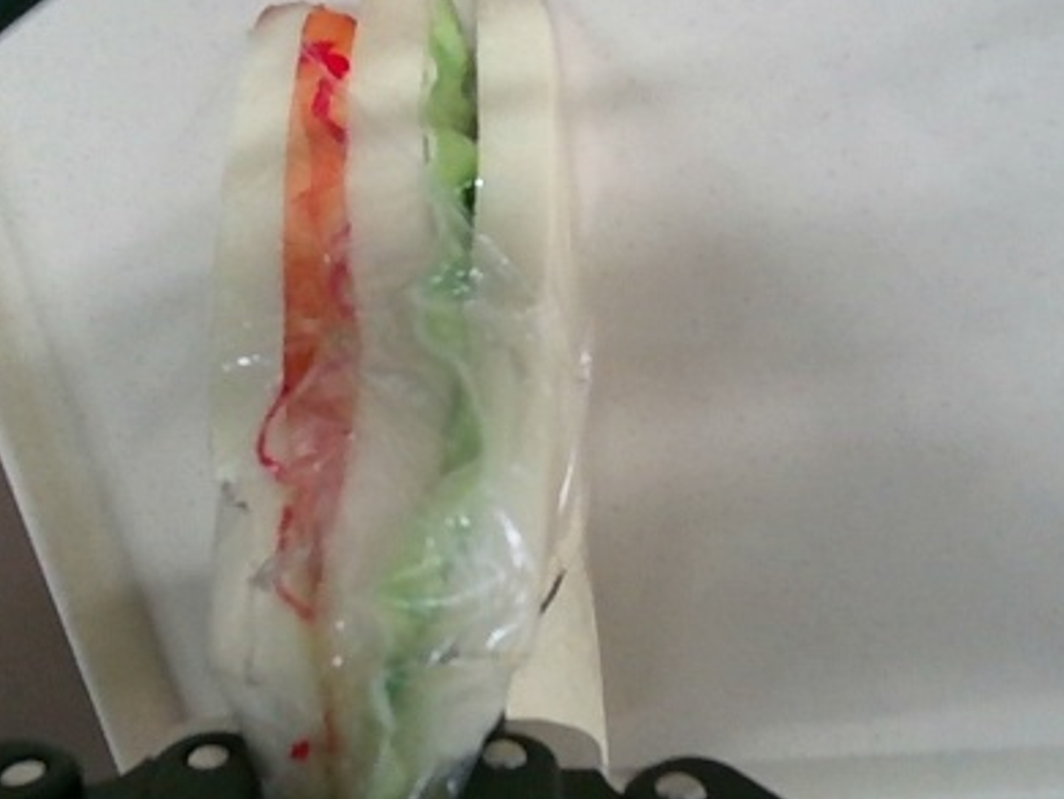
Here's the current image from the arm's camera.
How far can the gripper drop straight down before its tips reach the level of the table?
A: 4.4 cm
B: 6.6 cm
A
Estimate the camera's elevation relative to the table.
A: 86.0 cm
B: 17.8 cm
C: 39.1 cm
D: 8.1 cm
B
